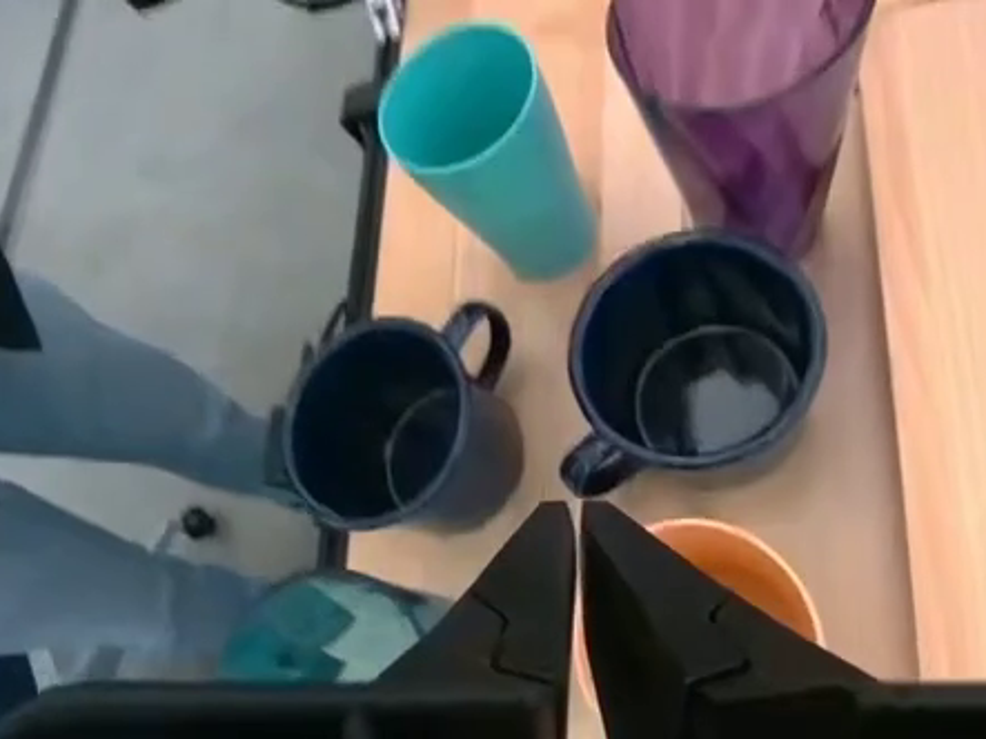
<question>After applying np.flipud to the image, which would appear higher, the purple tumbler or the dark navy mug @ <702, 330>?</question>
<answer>The dark navy mug.</answer>
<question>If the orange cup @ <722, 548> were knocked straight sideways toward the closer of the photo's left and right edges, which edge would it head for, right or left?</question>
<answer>Right.</answer>
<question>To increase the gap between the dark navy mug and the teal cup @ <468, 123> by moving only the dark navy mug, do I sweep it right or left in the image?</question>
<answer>Right.</answer>
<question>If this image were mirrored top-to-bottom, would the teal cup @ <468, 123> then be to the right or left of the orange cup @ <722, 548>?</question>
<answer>Left.</answer>
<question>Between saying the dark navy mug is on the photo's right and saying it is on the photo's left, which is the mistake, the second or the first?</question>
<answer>The second.</answer>
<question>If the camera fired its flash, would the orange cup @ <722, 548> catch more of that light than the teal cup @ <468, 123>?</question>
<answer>Yes.</answer>
